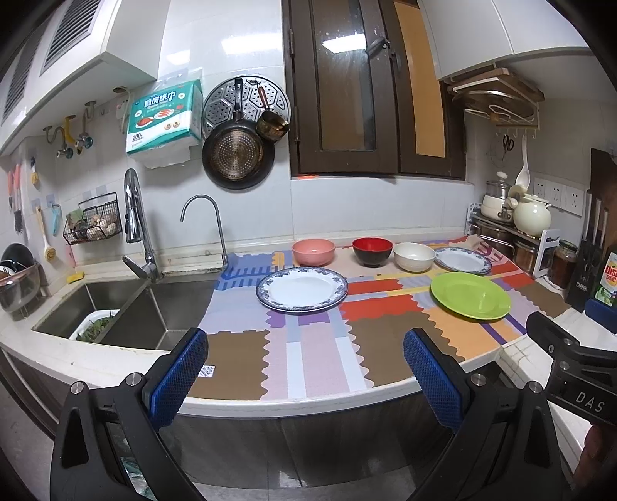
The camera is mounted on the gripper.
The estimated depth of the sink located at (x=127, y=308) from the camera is 52.3 centimeters.
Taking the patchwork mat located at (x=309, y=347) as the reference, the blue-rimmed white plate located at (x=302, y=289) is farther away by 18.2 centimeters.
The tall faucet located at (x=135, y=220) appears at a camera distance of 43.8 centimeters.
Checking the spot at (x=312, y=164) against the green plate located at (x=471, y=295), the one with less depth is the green plate located at (x=471, y=295).
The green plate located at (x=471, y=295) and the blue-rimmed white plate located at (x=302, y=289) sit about 41.9 centimeters from each other.
